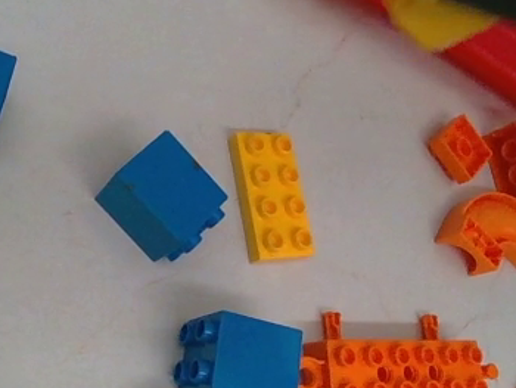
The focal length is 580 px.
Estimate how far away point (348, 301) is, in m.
0.29
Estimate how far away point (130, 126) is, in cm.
26.7
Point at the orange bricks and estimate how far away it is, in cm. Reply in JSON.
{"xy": [398, 379], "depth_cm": 26.8}
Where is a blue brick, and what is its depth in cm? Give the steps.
Pixel: (161, 194)
Opposite edges: (128, 161), (200, 241)
Size in pixels = √((200 - 128)² + (241 - 161)²) = 108 px
True size ≈ 4.3 cm
Distance = focal length · true size / size in pixels = 580 · 4.3 / 108 = 23.1 cm
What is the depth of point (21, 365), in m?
0.22
